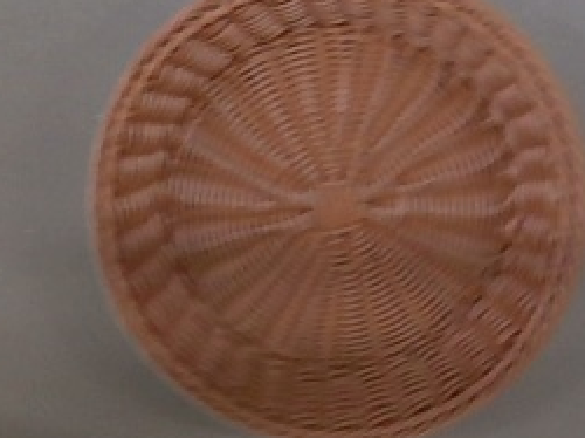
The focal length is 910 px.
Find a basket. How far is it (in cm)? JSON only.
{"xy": [340, 188], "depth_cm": 57.5}
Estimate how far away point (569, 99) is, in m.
0.57
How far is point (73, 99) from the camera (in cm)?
57.6
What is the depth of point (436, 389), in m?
0.57
